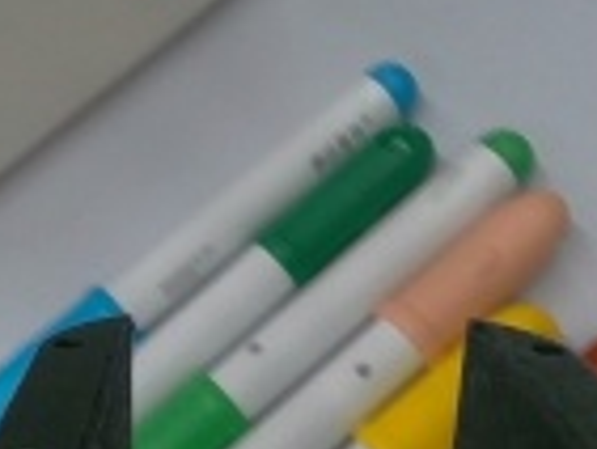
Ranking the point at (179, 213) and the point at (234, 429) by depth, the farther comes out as the point at (179, 213).
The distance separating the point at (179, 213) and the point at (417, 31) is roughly 7.9 centimeters.
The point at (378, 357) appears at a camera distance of 19.3 centimeters.
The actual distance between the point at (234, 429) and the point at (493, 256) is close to 6.6 centimeters.
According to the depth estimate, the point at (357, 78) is 24.5 centimeters from the camera.
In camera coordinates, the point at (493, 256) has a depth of 20.1 centimeters.
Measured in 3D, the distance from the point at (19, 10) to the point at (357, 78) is 8.8 centimeters.
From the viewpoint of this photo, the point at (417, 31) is 25.1 centimeters away.
